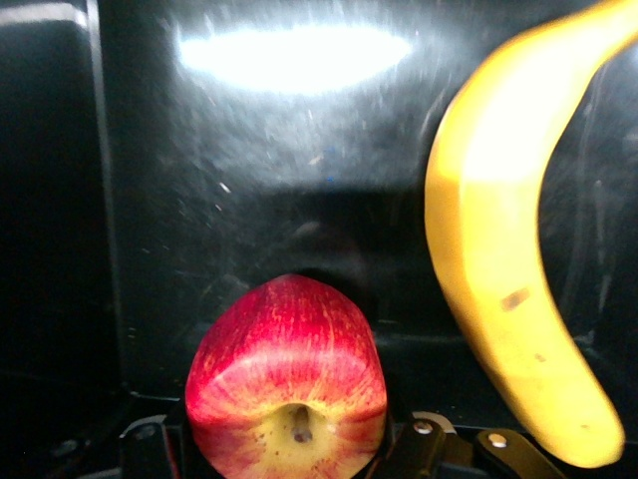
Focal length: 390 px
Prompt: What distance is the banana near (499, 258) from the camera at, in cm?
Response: about 13.7 centimetres

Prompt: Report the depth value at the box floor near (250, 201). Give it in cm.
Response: about 17.3 centimetres

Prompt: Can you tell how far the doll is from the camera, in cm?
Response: I don't see a doll.

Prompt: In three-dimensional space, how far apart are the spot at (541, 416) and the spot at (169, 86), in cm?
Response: about 20.5 centimetres

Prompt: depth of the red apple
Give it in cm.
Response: about 11.4 centimetres

